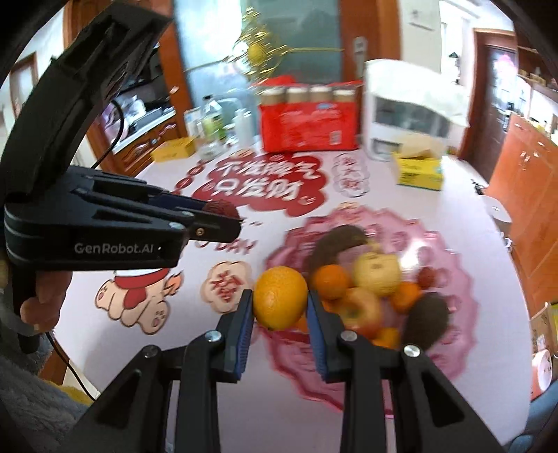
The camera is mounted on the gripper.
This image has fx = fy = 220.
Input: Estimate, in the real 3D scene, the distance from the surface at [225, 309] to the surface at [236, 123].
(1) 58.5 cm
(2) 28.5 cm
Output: 1
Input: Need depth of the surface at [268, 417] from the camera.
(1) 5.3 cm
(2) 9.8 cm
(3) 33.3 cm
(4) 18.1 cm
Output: 4
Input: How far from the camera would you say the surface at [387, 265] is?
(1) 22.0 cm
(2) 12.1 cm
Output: 1
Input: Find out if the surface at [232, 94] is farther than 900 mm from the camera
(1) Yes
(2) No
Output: 2
